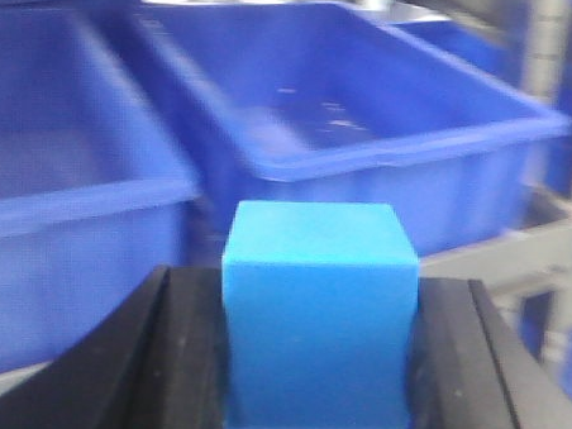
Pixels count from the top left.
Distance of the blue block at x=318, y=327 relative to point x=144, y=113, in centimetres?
49.0 cm
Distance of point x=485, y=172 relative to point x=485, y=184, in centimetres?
1.6 cm
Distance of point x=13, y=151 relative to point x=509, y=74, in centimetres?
64.1 cm
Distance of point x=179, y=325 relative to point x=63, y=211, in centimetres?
38.0 cm
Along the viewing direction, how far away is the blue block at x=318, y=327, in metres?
0.109 m
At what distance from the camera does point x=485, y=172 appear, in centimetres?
66.7 cm
